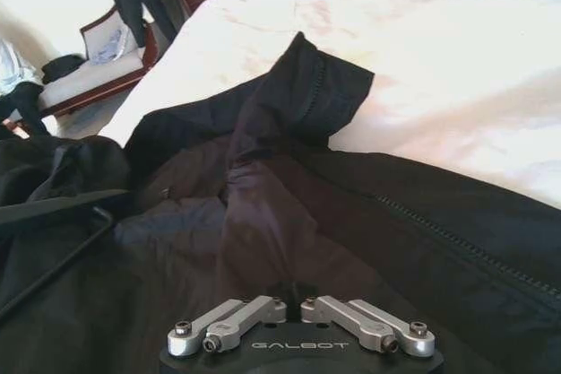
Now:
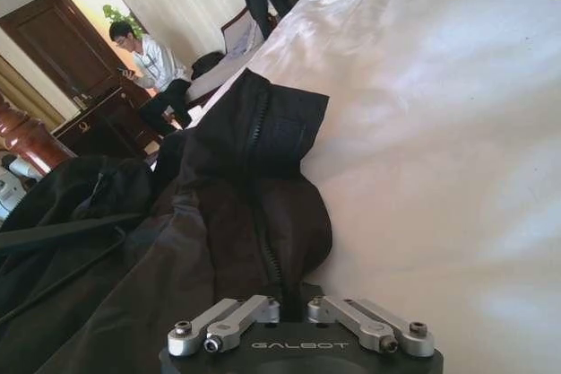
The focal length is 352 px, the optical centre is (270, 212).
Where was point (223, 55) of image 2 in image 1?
[83, 59]
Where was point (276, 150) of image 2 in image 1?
[325, 123]
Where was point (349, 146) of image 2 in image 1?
[389, 122]
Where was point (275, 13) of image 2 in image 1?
[151, 20]
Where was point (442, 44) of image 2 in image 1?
[431, 41]
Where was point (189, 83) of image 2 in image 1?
[41, 87]
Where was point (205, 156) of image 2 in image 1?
[263, 126]
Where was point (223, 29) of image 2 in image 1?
[83, 30]
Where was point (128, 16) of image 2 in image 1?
out of view
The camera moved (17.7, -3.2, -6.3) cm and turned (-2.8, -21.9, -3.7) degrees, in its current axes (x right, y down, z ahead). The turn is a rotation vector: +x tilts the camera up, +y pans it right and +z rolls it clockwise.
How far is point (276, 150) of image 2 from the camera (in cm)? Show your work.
Same point in image 1: (325, 123)
Lens distortion: small
With the camera's turn undone = (325, 123) rotated by (2.8, 21.9, 3.7) degrees = (490, 98)
Parallax in x = 490 − 276 = 214 px
Pixels from centre = 490 − 270 = 220 px
Depth = (focal length × move right − pixels from centre × move ahead) / parallax = (352 × 17.7 − 220 × (-6.3)) / 214 = (6230.4 − (-1386)) / 214 = 7616.4 / 214 = 35.6 cm
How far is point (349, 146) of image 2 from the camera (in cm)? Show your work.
Same point in image 1: (389, 122)
Lens distortion: small
With the camera's turn undone = (389, 122) rotated by (2.8, 21.9, 3.7) degrees = (584, 93)
Parallax in x = 584 − 349 = 235 px
Pixels from centre = 584 − 270 = 314 px
Depth = (focal length × move right − pixels from centre × move ahead) / parallax = (352 × 17.7 − 314 × (-6.3)) / 235 = (6230.4 − (-1978.2)) / 235 = 8208.6 / 235 = 34.9 cm
